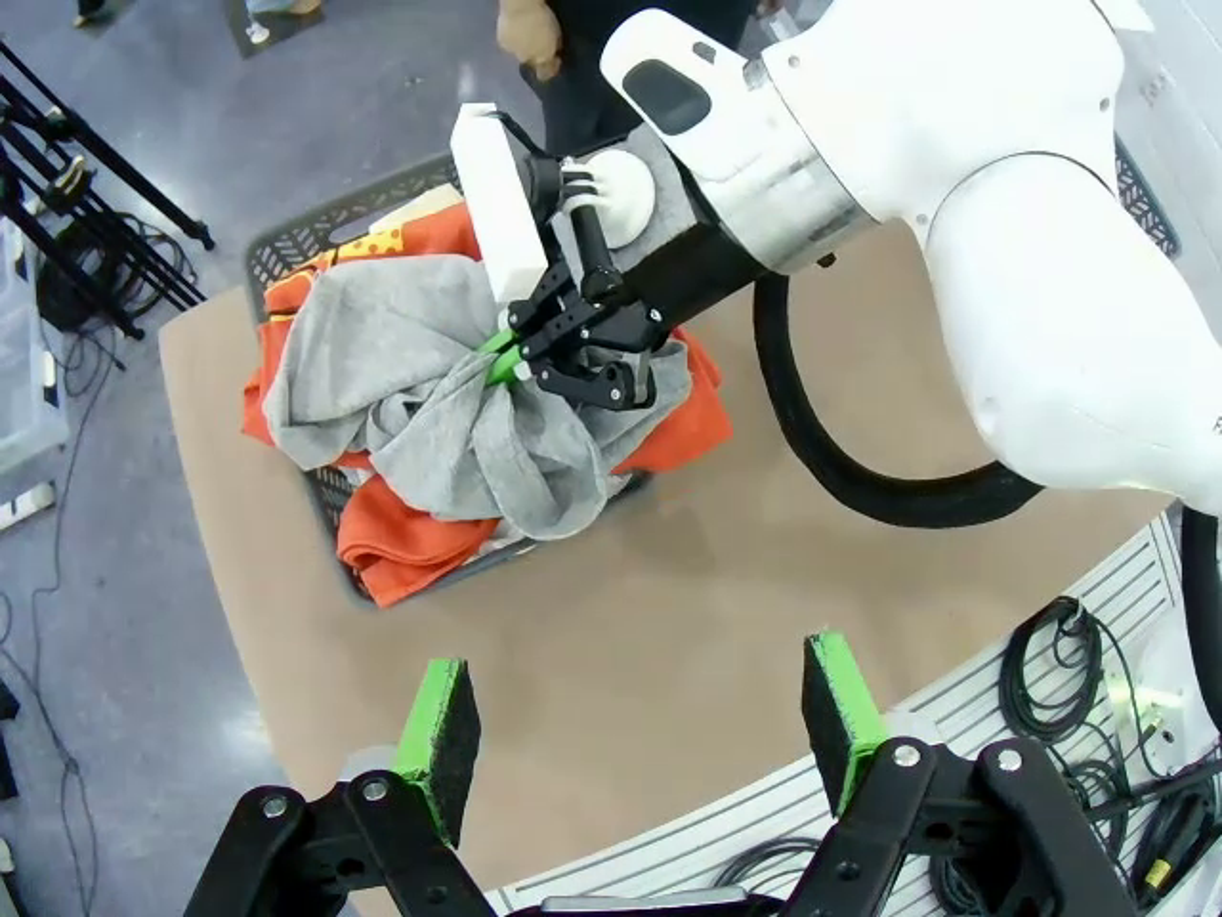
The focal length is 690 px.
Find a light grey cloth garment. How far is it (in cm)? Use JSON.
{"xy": [379, 373], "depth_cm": 38.5}
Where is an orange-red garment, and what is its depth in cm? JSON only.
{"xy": [401, 549], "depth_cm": 41.2}
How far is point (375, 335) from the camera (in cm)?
38.7
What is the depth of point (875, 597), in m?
0.574
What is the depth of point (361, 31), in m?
1.682
